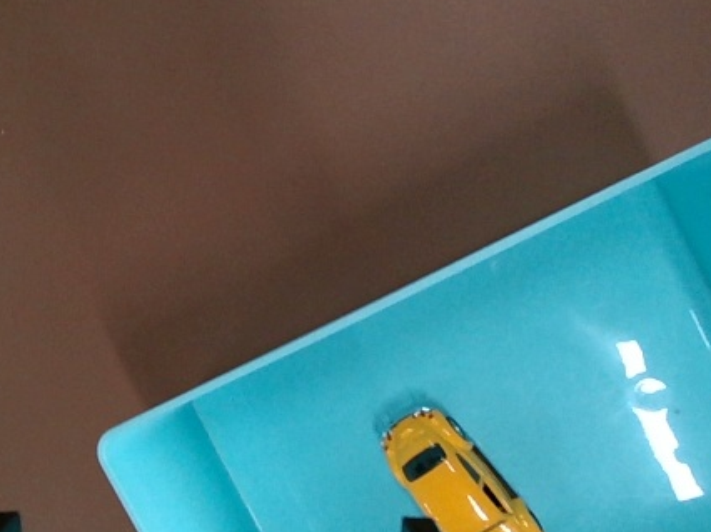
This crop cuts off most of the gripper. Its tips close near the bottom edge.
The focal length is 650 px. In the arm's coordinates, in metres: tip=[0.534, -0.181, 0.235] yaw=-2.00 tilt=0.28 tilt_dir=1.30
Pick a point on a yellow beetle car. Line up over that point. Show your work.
Yellow beetle car: at (434, 461)
Spot straight below the gripper: (346, 333)
Offset right in the image ~ 0.053 m
Offset up in the image ~ -0.064 m
Image right, in the arm's axes = (cos(yaw), sin(yaw)) = (cos(-2.00), sin(-2.00)) = (-0.416, -0.909)
Image up, in the arm's axes = (-sin(yaw), cos(yaw)) = (0.909, -0.416)
Move = offset right * image right + offset up * image up = 0.053 * (-0.416, -0.909) + (-0.064) * (0.909, -0.416) = (-0.080, -0.022) m
Target = tip + move = (0.534, -0.181) + (-0.080, -0.022) = (0.454, -0.203) m
Distance to move = sqrt((-0.080)**2 + (-0.022)**2) = 0.083 m
Already lined up (within 0.02 m)? 0.083 >= 0.02, so no
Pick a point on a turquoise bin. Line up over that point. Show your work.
Turquoise bin: at (606, 347)
Spot straight below the gripper: (346, 333)
Offset right in the image ~ 0.142 m
Offset up in the image ~ -0.001 m
Image right, in the arm's axes = (cos(yaw), sin(yaw)) = (cos(-2.00), sin(-2.00)) = (-0.416, -0.909)
Image up, in the arm's axes = (-sin(yaw), cos(yaw)) = (0.909, -0.416)
Move = offset right * image right + offset up * image up = 0.142 * (-0.416, -0.909) + (-0.001) * (0.909, -0.416) = (-0.060, -0.129) m
Target = tip + move = (0.534, -0.181) + (-0.060, -0.129) = (0.474, -0.310) m
Distance to move = sqrt((-0.060)**2 + (-0.129)**2) = 0.142 m
Already lined up (within 0.02 m)? 0.142 >= 0.02, so no
